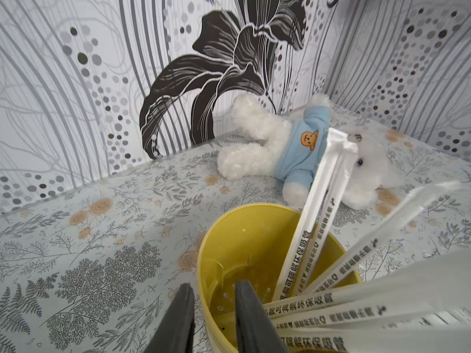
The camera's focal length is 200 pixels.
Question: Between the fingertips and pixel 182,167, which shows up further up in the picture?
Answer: Pixel 182,167 is further up in the picture.

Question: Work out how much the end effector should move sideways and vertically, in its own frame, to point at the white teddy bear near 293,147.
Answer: It's 0.152 metres to the right and 0.034 metres down in the gripper's frame.

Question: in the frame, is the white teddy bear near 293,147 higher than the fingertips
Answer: Yes.

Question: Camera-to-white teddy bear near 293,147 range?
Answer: 0.376 metres from the camera.

